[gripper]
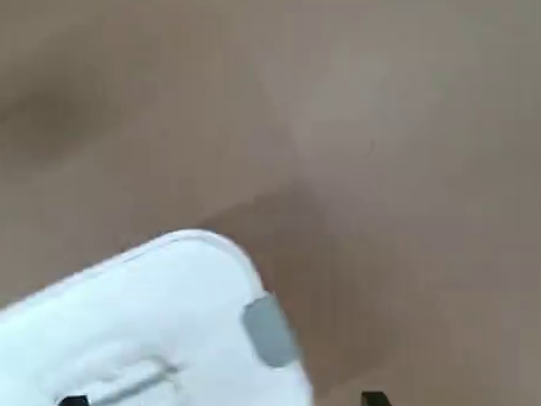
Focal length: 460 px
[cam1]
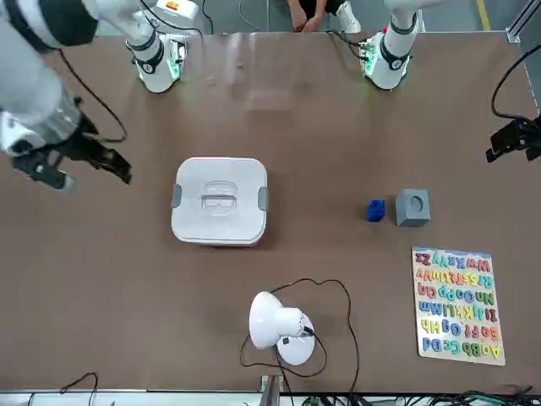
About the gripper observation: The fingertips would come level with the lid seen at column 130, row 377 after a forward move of 26.3 cm.
